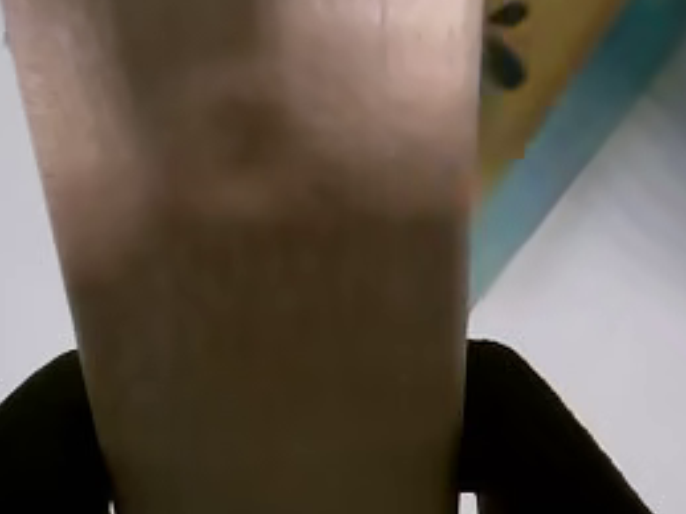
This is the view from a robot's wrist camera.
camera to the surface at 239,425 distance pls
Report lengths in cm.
Somewhere near 10.5 cm.
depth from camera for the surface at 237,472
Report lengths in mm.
Close to 108 mm.
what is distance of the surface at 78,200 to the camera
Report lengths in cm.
Somewhere near 9.4 cm.
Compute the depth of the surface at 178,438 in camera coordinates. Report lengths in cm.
I'd estimate 10.5 cm.
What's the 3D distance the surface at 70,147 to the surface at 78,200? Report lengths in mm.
About 4 mm, straight-line.
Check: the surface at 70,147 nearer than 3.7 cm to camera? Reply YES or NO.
NO.
